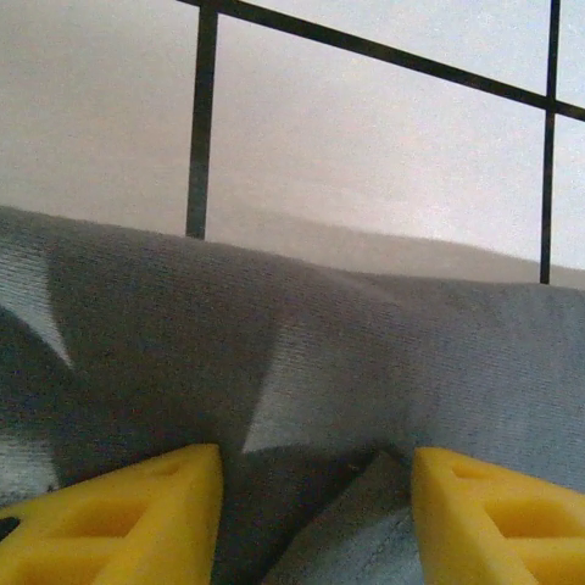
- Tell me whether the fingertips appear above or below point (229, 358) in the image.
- In the image, the fingertips are below point (229, 358).
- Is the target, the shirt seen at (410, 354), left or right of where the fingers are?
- Confirmed: right.
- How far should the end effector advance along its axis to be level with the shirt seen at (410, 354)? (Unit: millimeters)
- The shirt seen at (410, 354) is 16 mm ahead.
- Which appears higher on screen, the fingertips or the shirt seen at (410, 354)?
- The shirt seen at (410, 354) is higher in the image.
